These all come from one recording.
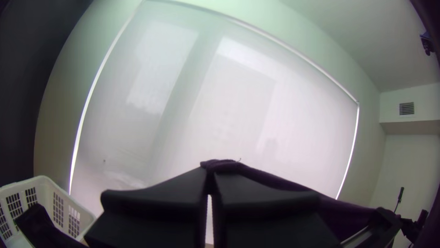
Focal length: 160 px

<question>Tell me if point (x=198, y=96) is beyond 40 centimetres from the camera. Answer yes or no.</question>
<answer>yes</answer>
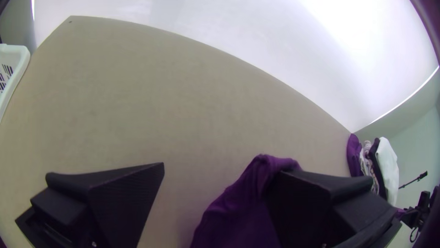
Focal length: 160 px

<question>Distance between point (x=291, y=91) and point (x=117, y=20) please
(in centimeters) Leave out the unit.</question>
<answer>42.0</answer>
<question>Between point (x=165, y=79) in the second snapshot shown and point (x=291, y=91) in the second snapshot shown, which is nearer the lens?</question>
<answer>point (x=165, y=79) in the second snapshot shown</answer>
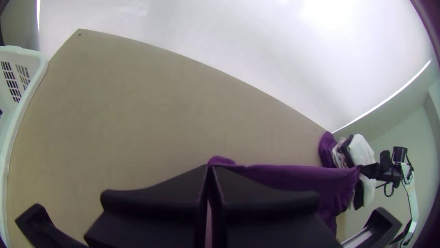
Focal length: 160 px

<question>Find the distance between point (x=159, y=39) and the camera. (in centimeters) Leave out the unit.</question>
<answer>42.9</answer>
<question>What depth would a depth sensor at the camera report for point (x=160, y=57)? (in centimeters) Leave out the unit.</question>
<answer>32.0</answer>
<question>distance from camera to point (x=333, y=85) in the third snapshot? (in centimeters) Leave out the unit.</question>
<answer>56.1</answer>
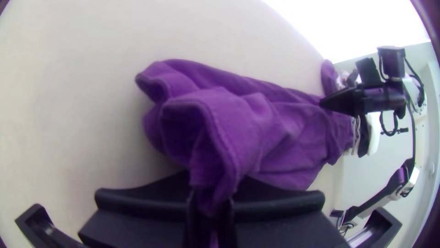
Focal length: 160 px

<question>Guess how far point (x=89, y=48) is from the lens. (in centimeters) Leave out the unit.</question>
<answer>8.9</answer>
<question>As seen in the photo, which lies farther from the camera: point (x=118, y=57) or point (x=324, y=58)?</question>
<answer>point (x=324, y=58)</answer>
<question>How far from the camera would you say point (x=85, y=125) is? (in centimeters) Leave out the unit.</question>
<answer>8.7</answer>
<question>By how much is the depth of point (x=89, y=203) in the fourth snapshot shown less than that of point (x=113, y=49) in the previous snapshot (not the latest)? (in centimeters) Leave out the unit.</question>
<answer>18.7</answer>
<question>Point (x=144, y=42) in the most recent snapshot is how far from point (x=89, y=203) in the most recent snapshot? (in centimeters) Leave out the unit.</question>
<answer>13.8</answer>
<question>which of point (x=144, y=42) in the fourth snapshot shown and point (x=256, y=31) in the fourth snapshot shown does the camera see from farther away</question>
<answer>point (x=256, y=31) in the fourth snapshot shown</answer>
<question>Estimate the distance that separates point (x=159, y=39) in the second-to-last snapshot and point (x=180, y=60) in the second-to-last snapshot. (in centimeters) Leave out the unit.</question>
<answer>17.0</answer>
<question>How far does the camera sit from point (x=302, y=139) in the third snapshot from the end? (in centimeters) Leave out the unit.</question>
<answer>28.7</answer>
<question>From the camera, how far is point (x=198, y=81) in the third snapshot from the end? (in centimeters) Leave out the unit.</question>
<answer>22.3</answer>
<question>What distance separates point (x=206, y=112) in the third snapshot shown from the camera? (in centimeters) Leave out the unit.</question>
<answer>31.8</answer>
